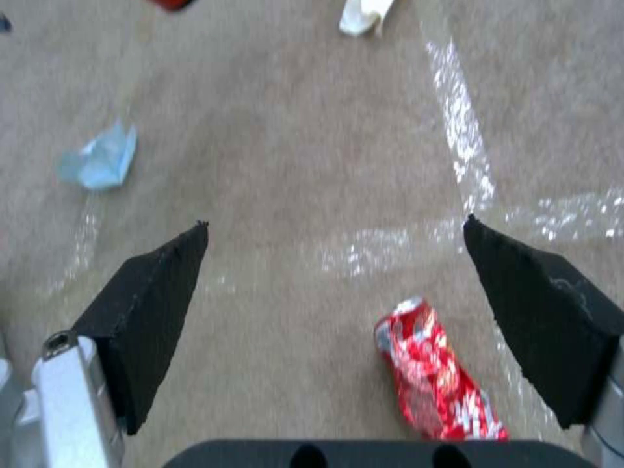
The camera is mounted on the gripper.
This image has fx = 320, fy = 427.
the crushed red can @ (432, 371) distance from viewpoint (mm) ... 285
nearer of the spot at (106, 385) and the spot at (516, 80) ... spot at (106, 385)
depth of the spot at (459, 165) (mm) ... 402
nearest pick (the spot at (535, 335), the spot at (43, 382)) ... spot at (43, 382)
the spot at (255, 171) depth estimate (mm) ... 460
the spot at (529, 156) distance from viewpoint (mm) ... 388
